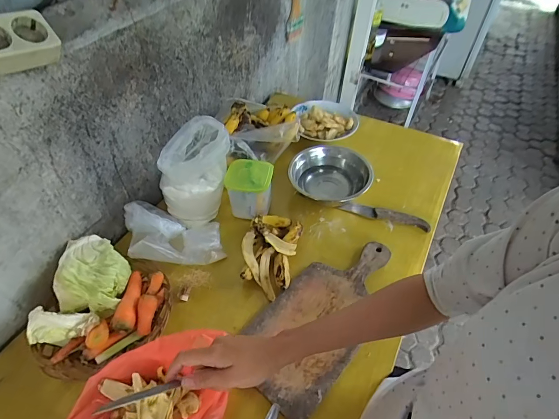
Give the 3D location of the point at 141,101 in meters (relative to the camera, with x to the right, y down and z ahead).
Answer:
(-0.269, -0.211, 0.698)

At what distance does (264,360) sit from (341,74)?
1.319 metres

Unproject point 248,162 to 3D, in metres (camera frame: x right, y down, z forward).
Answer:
(-0.066, -0.102, 0.773)

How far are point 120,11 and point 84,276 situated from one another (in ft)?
1.479

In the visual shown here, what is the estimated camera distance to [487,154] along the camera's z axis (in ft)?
7.153

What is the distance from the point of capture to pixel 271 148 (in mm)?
886

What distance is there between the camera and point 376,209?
80.3cm

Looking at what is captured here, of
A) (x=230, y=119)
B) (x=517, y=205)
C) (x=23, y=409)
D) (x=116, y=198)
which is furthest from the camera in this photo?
(x=517, y=205)

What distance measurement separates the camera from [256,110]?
90.0cm

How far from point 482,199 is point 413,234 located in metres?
1.436

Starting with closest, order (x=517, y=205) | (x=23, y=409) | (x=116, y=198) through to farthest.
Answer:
(x=23, y=409), (x=116, y=198), (x=517, y=205)

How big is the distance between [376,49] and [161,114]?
3.531ft

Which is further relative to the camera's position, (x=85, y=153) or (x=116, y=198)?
(x=116, y=198)

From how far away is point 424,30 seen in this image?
156.9 centimetres

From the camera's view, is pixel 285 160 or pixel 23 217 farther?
pixel 285 160

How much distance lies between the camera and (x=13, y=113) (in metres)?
0.499

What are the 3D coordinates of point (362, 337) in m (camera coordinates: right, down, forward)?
(0.101, 0.155, 0.421)

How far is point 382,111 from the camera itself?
7.876 ft

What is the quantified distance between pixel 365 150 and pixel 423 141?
0.173 metres

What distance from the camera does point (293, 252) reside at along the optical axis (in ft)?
2.338

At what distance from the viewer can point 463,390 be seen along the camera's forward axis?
269mm

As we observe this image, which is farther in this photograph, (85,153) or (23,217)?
(85,153)
